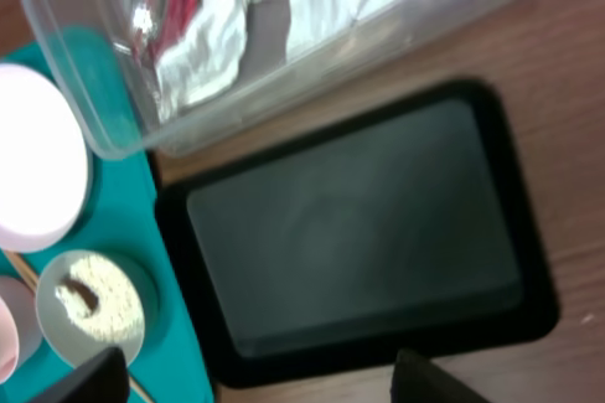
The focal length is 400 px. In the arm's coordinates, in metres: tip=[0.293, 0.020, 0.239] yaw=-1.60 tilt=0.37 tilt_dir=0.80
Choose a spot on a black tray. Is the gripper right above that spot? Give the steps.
Black tray: pixel (353, 241)
Spot straight below the gripper: (344, 211)
Offset right in the picture ≈ 0.009 m
Offset up in the picture ≈ -0.025 m
Picture right, in the arm's axes = (cos(yaw), sin(yaw)) = (cos(-1.60), sin(-1.60)) = (-0.029, -1.000)
Picture up, in the arm's axes = (-sin(yaw), cos(yaw)) = (1.000, -0.029)
Move = offset right × picture right + offset up × picture up = 0.009 × (-0.029, -1.000) + (-0.025) × (1.000, -0.029) = (-0.025, -0.008) m
Goal = tip + move = (0.293, 0.020) + (-0.025, -0.008) = (0.268, 0.012) m
Distance to move = √((-0.025)² + (-0.008)²) = 0.026 m
Lined up (within 0.02 m)? 0.026 ≥ 0.02, so no
